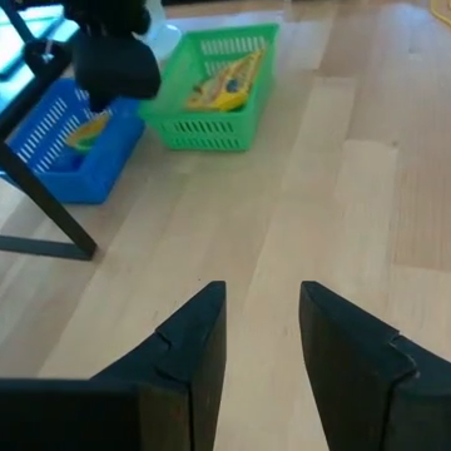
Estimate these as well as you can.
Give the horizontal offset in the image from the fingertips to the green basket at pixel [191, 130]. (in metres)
left by 0.043 metres
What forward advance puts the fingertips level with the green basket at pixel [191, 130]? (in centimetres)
30.6 centimetres
